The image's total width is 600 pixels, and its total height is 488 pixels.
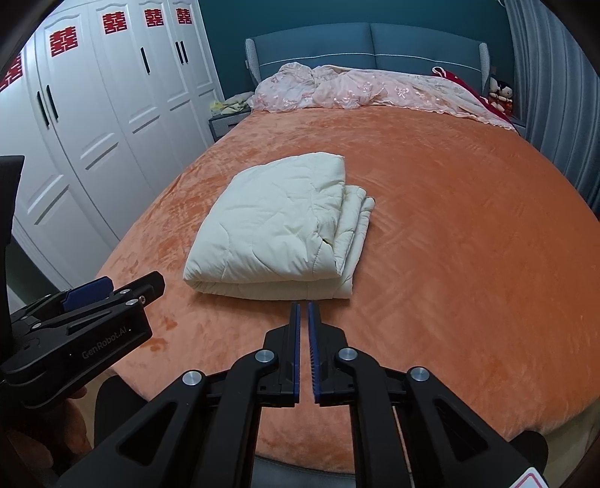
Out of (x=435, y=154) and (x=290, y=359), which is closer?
(x=290, y=359)

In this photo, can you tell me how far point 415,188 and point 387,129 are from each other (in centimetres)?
47.3

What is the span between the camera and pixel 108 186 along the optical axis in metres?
0.94

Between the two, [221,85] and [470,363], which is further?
[221,85]

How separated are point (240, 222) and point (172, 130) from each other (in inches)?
62.93

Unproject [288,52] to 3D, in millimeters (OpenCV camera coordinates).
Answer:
(-99, -1547, 1312)

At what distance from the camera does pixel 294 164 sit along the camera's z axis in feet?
1.31

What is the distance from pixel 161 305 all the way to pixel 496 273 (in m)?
0.62

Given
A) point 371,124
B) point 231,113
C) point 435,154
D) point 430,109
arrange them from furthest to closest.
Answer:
1. point 231,113
2. point 430,109
3. point 371,124
4. point 435,154

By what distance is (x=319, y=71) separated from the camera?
3.923 feet

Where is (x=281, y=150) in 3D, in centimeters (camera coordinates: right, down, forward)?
(-6.9, -36.5, 77.9)

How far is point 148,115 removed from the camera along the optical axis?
1.10 m

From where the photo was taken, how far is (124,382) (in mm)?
267

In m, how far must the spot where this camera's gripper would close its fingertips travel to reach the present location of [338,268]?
0.15

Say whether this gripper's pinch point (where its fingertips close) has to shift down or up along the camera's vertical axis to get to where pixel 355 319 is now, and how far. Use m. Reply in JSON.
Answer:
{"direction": "down", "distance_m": 0.059}

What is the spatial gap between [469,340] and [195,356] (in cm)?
40.4

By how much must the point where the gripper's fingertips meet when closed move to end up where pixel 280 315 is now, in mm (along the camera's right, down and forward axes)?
(-32, 58, 210)

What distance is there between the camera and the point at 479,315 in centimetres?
26.9

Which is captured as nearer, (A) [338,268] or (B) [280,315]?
(A) [338,268]

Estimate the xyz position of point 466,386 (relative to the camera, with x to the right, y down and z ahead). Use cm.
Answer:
(21.6, 17.4, 20.7)

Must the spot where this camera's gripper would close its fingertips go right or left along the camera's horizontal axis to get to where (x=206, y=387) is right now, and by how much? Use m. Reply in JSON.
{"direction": "left", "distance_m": 0.034}

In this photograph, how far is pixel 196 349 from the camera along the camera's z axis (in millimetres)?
310

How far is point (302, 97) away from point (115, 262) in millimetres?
1327

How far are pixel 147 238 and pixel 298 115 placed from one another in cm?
100.7

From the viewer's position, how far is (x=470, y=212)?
16.64 inches

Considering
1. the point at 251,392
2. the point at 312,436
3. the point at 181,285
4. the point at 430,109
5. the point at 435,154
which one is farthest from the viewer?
the point at 430,109

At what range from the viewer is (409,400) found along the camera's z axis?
0.06m
